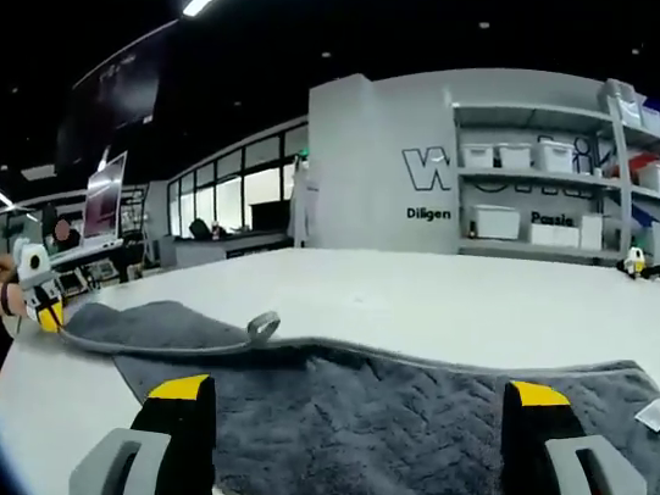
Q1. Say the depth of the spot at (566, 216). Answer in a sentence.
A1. The spot at (566, 216) lies at roughly 167.1 centimetres from the camera.

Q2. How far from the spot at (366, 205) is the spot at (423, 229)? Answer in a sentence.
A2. The spot at (366, 205) lies at a distance from the spot at (423, 229) of about 66.8 centimetres.

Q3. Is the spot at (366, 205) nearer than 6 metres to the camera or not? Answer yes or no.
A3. yes

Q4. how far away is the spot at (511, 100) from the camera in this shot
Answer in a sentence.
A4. The spot at (511, 100) has a depth from the camera of 183.4 centimetres.

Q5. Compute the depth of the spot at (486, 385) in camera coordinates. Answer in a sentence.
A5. Along the camera's viewing axis, the spot at (486, 385) is 15.5 centimetres out.

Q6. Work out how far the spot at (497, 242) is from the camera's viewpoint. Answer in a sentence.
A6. From where the picture was taken, the spot at (497, 242) is about 171.4 centimetres away.

